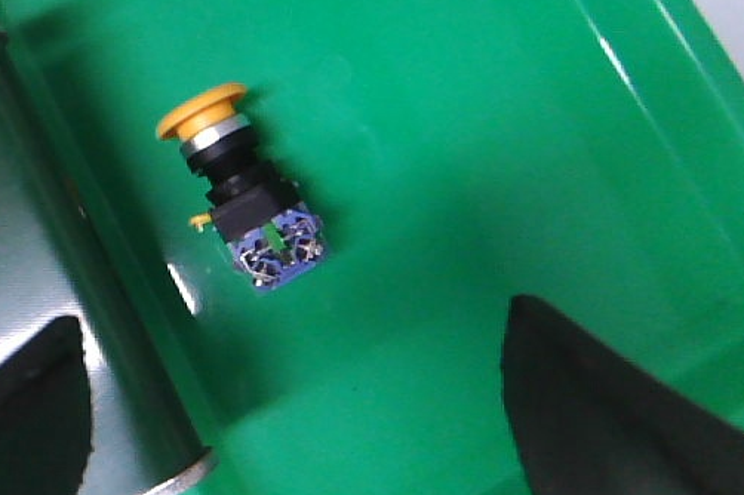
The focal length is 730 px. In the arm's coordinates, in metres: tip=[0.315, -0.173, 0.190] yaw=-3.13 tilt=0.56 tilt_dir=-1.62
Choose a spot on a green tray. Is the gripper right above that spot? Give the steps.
Green tray: at (507, 111)
Spot straight below the gripper: (288, 330)
Offset right in the picture ≈ 0.093 m
Offset up in the picture ≈ 0.087 m
Picture right, in the arm's axes = (cos(yaw), sin(yaw)) = (cos(-3.13), sin(-3.13)) = (-1.000, -0.012)
Picture up, in the arm's axes = (-sin(yaw), cos(yaw)) = (0.012, -1.000)
Move = offset right × picture right + offset up × picture up = 0.093 × (-1.000, -0.012) + 0.087 × (0.012, -1.000) = (-0.092, -0.088) m
New position = tip + move = (0.315, -0.173) + (-0.092, -0.088) = (0.223, -0.261) m
Distance to move = √((-0.092)² + (-0.088)²) = 0.127 m
Lined up (within 0.02 m)? 0.127 ≥ 0.02, so no
